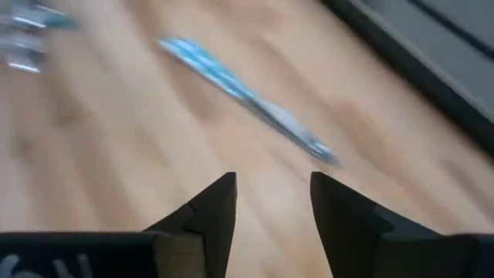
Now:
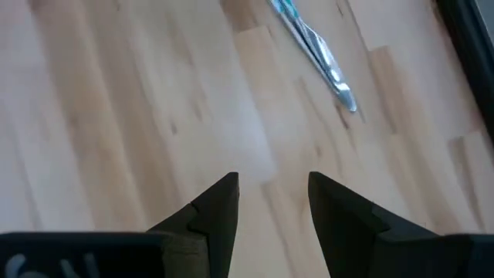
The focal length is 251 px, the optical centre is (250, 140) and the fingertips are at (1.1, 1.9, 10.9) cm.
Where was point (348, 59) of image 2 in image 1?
[317, 123]
